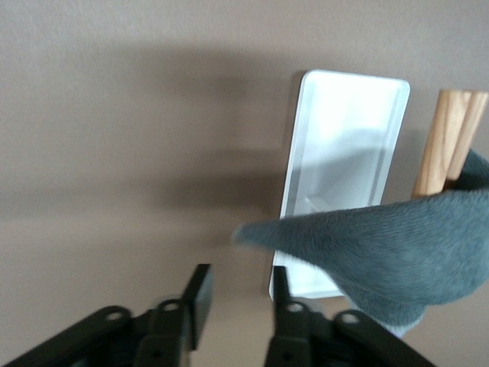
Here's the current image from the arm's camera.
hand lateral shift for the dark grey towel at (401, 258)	9.1 cm right
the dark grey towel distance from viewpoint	18.0 cm
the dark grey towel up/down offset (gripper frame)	1.4 cm up
